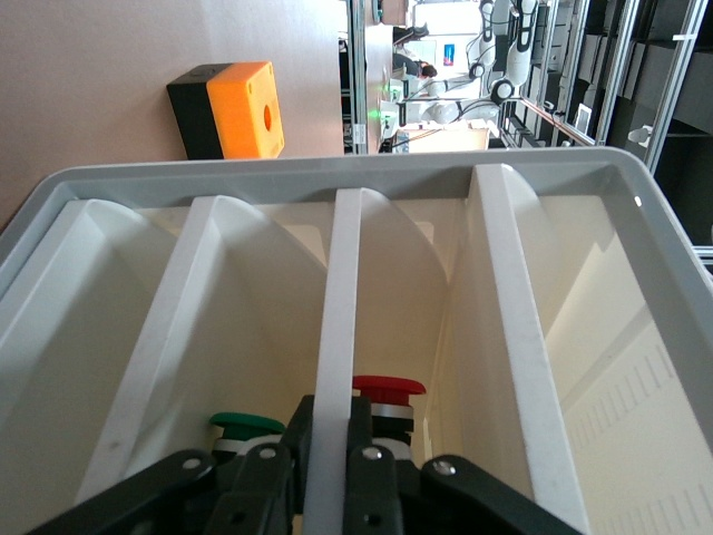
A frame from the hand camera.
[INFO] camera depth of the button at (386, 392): 19.8 centimetres
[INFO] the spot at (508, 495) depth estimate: 9.9 centimetres
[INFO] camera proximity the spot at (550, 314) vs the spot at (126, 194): The spot at (126, 194)
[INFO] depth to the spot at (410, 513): 10.9 centimetres
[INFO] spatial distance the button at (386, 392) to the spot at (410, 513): 8.9 centimetres
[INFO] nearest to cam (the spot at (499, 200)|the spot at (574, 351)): The spot at (499, 200)
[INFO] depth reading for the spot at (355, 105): 190.0 centimetres
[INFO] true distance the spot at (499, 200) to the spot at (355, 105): 186.2 centimetres
